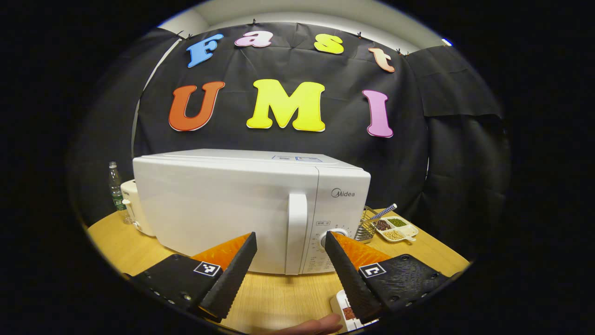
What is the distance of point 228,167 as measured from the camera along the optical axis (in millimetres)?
153

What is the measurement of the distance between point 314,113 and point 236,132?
33.2cm

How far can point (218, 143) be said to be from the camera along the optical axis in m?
0.55

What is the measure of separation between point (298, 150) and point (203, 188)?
1.503ft

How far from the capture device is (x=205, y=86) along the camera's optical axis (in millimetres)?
505

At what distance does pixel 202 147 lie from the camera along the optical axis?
536mm

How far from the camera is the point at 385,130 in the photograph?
0.58 metres

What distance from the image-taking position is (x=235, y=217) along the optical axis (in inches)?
6.47

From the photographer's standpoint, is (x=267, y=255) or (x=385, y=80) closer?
(x=267, y=255)

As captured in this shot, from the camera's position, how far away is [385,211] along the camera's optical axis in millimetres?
288

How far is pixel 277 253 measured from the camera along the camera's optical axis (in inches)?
7.09

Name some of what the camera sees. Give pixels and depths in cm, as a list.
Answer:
- microwave (251, 204): 16.2 cm

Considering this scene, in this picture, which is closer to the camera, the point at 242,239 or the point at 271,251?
the point at 242,239

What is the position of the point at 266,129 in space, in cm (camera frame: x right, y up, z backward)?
(-11.6, 18.0, -56.9)

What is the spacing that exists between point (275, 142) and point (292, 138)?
6.9 centimetres

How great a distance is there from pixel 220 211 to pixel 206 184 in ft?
0.14

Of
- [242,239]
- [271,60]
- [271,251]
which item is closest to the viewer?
[242,239]

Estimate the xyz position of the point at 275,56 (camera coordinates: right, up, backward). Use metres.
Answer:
(-0.095, 0.636, -0.535)
